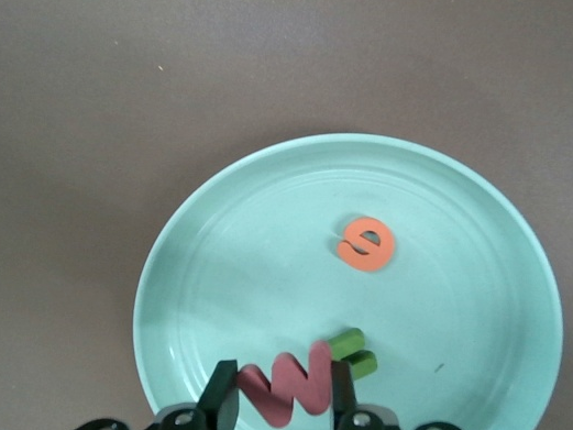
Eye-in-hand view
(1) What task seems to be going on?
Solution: A gripper seems to be picking up or placing colourful letters at a plate.
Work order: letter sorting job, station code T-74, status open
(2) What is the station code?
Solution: T-74
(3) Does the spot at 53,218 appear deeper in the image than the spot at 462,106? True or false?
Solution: true
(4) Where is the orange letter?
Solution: The orange letter is on the round plate.
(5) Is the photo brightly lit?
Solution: No, the lighting is soft and somewhat dim, and the picture looks slightly soft.
